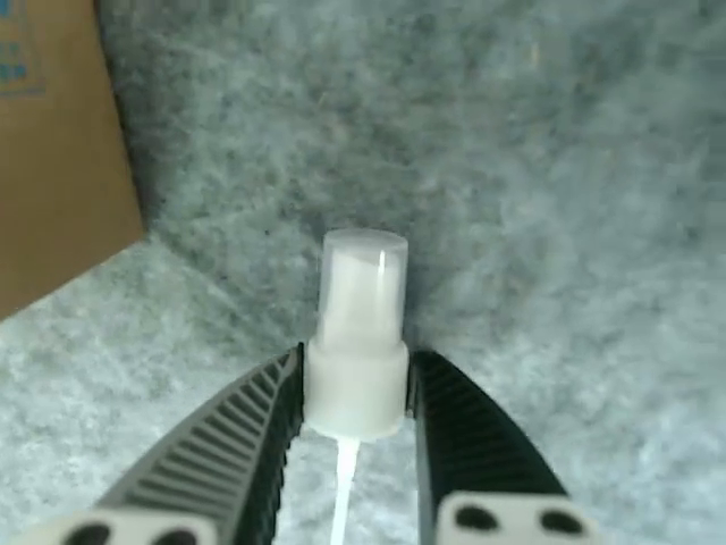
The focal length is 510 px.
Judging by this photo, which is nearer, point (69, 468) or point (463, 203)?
point (463, 203)

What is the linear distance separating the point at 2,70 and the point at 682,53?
0.13 m

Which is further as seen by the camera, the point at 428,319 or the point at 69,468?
the point at 69,468

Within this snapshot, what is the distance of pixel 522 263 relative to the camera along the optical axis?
0.12 metres

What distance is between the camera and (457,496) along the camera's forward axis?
7.7 cm

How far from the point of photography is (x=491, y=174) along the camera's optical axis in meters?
0.11

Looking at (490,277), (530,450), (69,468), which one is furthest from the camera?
(69,468)

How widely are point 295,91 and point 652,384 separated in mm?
112

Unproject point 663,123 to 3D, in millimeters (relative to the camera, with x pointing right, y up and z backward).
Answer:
(61, 31, -104)

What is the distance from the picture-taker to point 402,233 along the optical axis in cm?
12.3

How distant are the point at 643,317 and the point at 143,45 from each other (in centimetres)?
13.1

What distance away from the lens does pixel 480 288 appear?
0.12 meters

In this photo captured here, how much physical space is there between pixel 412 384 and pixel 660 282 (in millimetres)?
61

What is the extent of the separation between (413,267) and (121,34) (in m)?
0.09

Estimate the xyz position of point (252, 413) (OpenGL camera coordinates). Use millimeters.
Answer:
(-22, -28, -102)

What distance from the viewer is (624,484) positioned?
14.2 centimetres

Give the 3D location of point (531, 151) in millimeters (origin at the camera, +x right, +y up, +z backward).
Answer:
(36, 27, -110)

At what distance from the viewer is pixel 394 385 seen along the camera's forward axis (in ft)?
0.38

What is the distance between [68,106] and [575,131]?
11.0cm

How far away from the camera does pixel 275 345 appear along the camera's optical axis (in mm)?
143

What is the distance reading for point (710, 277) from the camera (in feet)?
0.38

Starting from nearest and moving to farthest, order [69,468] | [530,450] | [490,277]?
[530,450]
[490,277]
[69,468]
